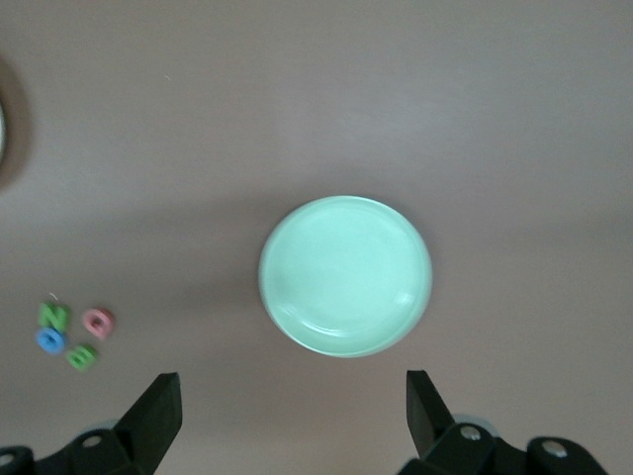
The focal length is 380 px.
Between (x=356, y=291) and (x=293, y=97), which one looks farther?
(x=356, y=291)

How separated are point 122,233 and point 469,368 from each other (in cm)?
47.7

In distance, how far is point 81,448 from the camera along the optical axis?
10.0 cm

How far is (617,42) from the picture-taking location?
42.4 cm

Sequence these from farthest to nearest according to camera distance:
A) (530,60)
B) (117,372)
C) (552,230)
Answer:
(117,372), (552,230), (530,60)

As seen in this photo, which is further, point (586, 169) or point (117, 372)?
point (117, 372)

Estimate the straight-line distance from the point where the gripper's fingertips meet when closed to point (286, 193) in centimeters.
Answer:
31.9

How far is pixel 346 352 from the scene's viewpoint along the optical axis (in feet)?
1.557

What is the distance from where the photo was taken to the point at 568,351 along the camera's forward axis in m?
0.496

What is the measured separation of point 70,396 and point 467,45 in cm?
66.9

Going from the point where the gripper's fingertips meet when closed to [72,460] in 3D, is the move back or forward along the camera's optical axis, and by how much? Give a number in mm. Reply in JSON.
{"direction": "back", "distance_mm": 67}

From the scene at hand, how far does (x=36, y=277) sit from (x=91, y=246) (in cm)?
8.6

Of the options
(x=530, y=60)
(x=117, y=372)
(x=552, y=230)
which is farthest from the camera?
(x=117, y=372)

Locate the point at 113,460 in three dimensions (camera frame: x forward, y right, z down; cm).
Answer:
(9.5, -5.2, 5.6)

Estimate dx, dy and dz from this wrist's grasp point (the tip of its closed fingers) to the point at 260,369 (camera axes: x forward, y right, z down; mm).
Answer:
(340, -66, 113)

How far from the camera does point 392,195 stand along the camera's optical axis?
0.460 m

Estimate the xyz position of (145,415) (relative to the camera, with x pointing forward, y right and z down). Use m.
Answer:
(0.119, -0.054, 0.055)

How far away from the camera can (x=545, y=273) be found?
476 millimetres

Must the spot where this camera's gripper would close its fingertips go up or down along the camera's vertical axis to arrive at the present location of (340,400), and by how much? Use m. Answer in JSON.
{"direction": "down", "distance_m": 0.156}

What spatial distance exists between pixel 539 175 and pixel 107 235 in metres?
0.530

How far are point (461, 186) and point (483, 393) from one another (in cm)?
27.9

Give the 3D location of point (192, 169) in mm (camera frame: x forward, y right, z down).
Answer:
(456, -151, -83)

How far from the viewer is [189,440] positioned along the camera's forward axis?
526mm

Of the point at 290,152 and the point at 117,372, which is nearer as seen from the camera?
the point at 290,152

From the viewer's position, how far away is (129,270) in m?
0.480

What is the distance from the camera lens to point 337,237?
18.35 inches

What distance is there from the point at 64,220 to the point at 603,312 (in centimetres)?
68.9
